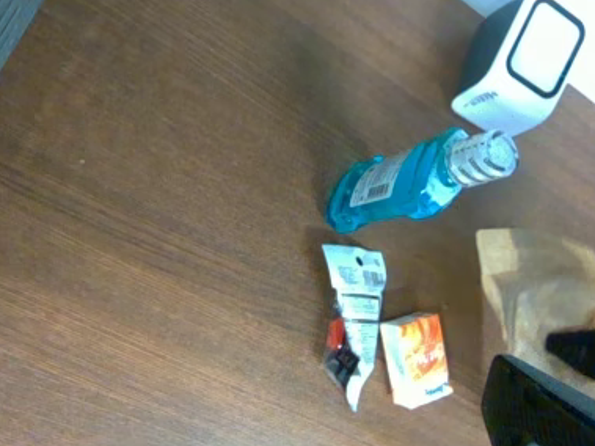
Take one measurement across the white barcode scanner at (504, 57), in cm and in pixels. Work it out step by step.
Physical span: about 10.4 cm
Endpoints: (471, 43), (566, 84)
Span in the image = sqrt((566 - 471)^2 + (84 - 43)^2) = 103 px
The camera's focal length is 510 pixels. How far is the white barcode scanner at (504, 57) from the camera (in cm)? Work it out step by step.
Distance from the camera = focal length * physical span / span in the image = 510 * 10.4 / 103 = 51.5 cm
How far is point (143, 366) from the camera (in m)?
0.39
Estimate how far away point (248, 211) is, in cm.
44.3
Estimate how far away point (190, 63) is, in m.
0.44
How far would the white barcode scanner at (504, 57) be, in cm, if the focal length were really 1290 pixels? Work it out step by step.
Distance from the camera = focal length * physical span / span in the image = 1290 * 10.4 / 103 = 130.3 cm
